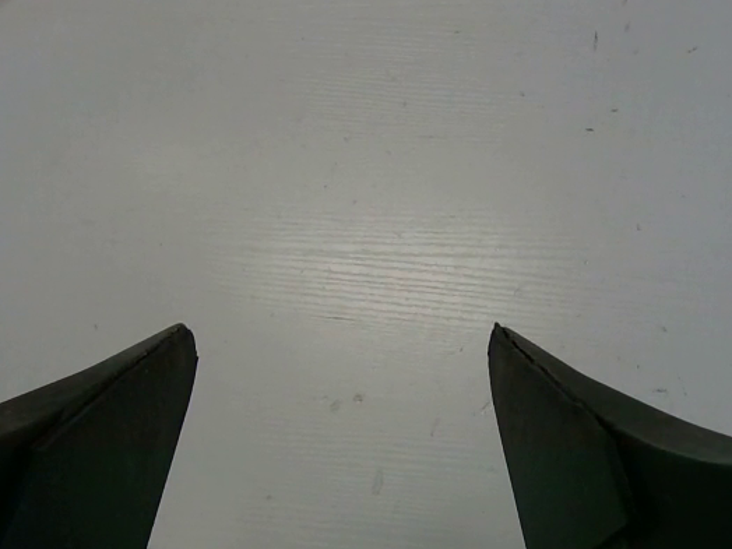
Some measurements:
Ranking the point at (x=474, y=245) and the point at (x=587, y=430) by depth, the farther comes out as the point at (x=474, y=245).
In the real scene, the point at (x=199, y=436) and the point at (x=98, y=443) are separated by 0.270 m, point to point.
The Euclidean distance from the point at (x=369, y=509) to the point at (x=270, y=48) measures 0.332 m.
